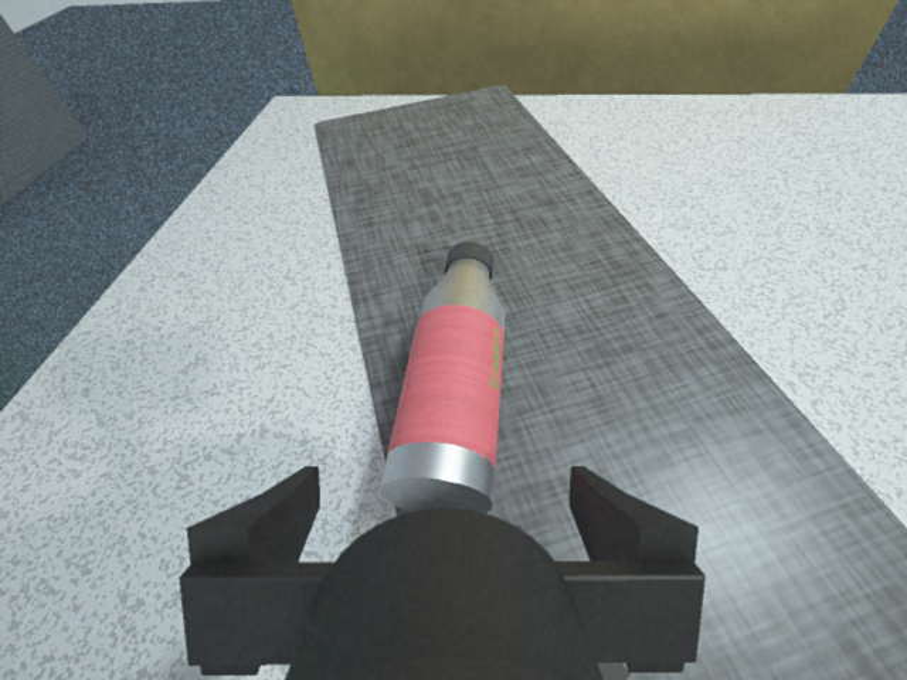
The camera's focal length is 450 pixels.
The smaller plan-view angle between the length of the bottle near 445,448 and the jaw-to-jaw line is 83 deg.
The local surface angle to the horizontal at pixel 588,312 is 0 deg.
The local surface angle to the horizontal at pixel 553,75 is 90 deg.
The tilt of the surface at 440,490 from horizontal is 90 deg.
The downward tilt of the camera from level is 51 deg.
